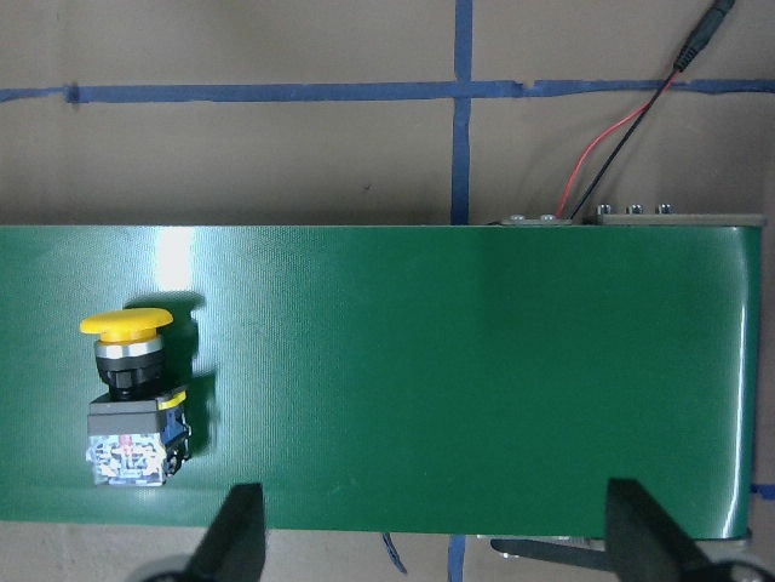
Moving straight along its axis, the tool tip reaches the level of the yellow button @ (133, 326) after 10.3 cm.
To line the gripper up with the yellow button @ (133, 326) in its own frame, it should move 13.0 cm to the left and 3.0 cm up.
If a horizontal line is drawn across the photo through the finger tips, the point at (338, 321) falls above it.
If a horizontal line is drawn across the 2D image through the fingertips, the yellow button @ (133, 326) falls above it.
